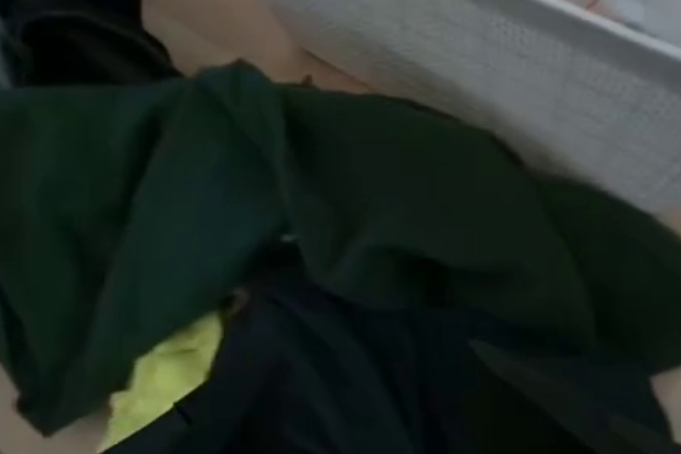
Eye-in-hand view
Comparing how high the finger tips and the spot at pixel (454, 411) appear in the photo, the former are higher.
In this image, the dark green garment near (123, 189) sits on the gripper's left.
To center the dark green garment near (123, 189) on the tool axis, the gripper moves 5.9 inches left and 1.0 inches down.
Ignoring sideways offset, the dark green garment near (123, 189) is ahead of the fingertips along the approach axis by 11.0 inches.
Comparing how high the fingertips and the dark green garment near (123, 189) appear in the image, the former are lower.
